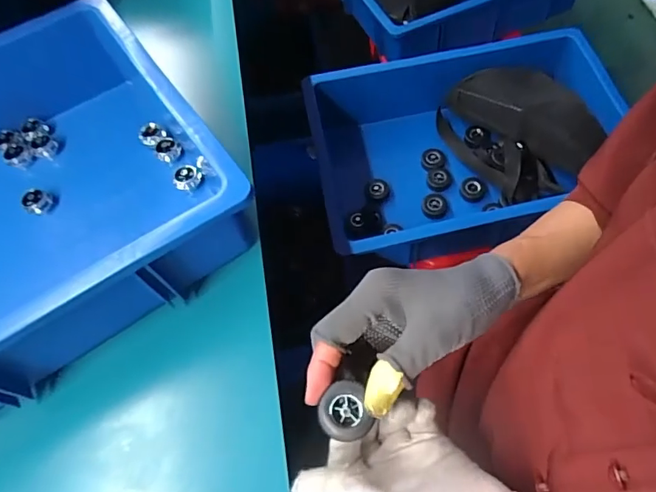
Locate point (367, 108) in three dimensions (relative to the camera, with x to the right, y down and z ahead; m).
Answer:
(0.068, -0.226, 0.777)

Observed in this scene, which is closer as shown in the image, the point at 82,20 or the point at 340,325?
the point at 340,325

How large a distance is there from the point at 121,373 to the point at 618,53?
1.676m

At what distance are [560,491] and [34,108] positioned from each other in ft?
1.886

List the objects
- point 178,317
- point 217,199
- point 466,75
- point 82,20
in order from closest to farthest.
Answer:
point 217,199, point 178,317, point 82,20, point 466,75

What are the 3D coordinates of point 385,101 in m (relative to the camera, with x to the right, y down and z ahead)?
(0.097, -0.236, 0.770)

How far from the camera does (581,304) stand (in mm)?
272

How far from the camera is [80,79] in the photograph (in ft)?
1.717

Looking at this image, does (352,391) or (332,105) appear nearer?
(352,391)

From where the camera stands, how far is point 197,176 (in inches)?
18.60

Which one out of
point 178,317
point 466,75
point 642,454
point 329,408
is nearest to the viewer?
point 642,454

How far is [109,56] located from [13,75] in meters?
0.087

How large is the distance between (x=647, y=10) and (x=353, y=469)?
1.803 meters

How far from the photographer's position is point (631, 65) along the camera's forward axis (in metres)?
1.402

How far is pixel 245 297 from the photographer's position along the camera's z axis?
17.43 inches

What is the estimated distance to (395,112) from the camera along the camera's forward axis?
31.18 inches

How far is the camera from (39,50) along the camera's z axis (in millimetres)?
490

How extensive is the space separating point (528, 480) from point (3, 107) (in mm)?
574

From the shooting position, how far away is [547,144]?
0.655 m

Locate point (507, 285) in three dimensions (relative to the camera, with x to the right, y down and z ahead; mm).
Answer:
(132, 29, 331)

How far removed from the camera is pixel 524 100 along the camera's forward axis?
0.673 meters

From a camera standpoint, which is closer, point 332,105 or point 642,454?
point 642,454

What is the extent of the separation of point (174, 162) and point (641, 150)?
41.4cm
